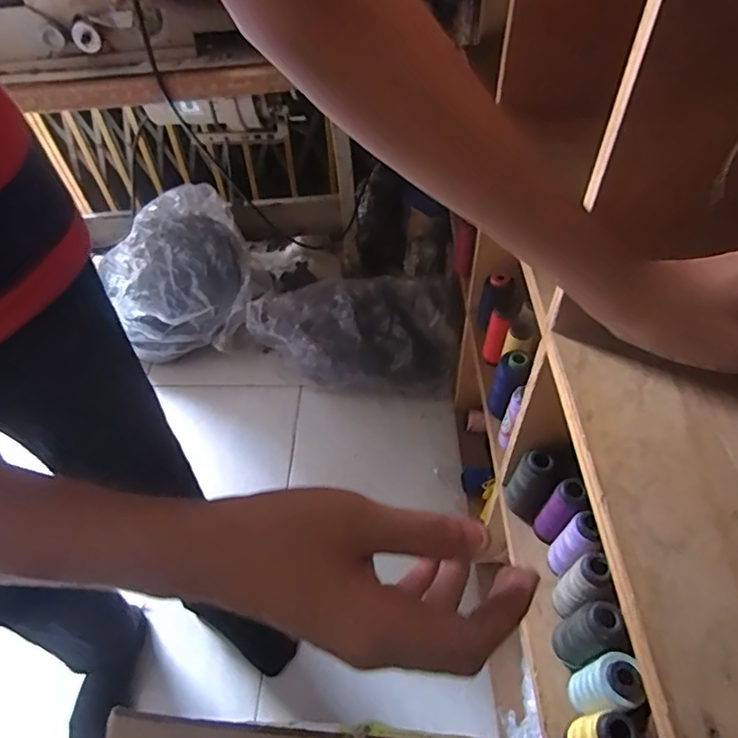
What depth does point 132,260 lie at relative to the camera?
1.13 meters

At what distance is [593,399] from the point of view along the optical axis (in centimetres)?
43.4

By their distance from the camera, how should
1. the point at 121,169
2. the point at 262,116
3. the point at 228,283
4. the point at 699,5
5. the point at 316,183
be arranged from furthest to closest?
the point at 316,183 > the point at 121,169 > the point at 228,283 > the point at 262,116 > the point at 699,5

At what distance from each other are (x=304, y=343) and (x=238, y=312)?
19.2 cm

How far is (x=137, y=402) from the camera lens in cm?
55.5

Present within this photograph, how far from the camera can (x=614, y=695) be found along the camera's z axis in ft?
1.55

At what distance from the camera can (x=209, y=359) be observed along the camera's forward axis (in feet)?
4.31

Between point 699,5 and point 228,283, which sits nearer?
point 699,5

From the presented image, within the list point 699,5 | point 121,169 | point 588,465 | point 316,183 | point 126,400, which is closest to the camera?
point 699,5

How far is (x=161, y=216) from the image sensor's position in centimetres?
115.0

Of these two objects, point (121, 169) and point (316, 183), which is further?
point (316, 183)

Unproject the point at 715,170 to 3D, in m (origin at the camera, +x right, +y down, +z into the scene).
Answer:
(0.230, -0.132, 0.348)

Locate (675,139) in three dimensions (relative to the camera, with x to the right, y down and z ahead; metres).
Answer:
(0.205, -0.154, 0.351)

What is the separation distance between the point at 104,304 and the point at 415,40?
39.6cm

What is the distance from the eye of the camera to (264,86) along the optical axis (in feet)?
2.58

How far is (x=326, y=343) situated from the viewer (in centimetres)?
115.8

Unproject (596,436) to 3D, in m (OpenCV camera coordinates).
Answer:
(0.178, 0.053, 0.411)

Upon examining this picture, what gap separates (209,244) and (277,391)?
40.4cm

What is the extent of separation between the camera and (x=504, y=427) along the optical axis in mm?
733

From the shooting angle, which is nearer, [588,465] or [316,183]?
[588,465]

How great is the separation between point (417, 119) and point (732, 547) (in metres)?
0.34

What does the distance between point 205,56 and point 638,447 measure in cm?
79.5

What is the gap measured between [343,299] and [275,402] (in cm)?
29.3
